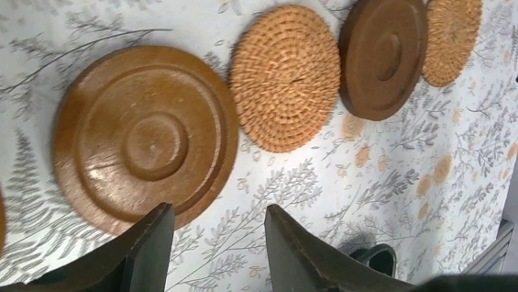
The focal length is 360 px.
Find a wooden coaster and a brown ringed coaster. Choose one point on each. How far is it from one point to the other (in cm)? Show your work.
Wooden coaster: at (146, 132), depth ≈ 19.6 cm
Brown ringed coaster: at (382, 42), depth ≈ 28.5 cm
Gap in the image plane ≈ 18.8 cm
Depth gap = 28.5 - 19.6 = 8.9 cm
Straight-line distance = sqrt(gap in the image plane^2 + depth gap^2) = sqrt(18.8^2 + 8.9^2) = 20.8 cm
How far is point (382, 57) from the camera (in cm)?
29.1
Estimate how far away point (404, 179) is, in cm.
38.8
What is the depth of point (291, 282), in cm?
9.6
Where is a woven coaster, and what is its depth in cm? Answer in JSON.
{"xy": [456, 1], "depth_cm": 33.0}
